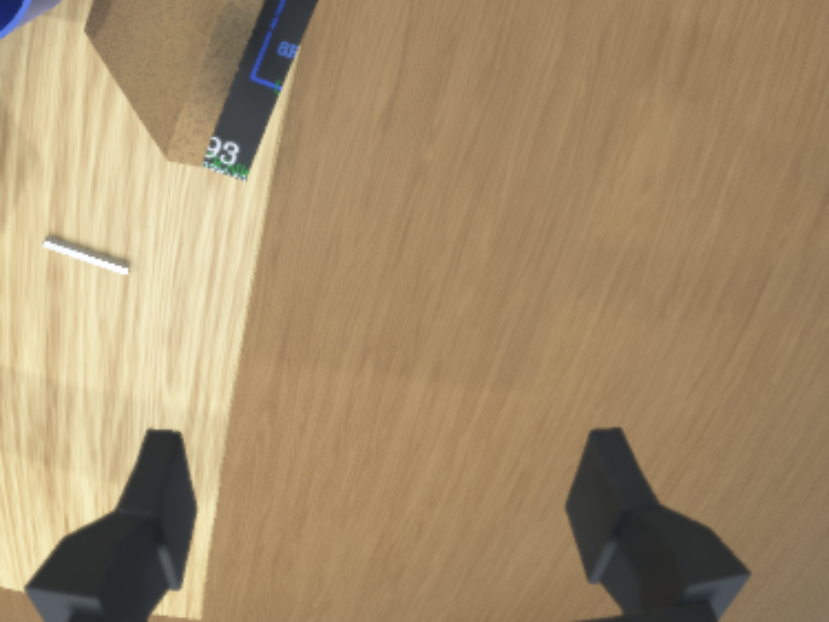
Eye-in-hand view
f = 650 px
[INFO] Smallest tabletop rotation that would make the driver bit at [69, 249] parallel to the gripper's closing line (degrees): 22 degrees
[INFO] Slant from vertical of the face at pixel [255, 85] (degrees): 90 degrees
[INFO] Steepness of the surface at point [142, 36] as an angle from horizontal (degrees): 65 degrees
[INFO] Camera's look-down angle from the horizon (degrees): 58 degrees
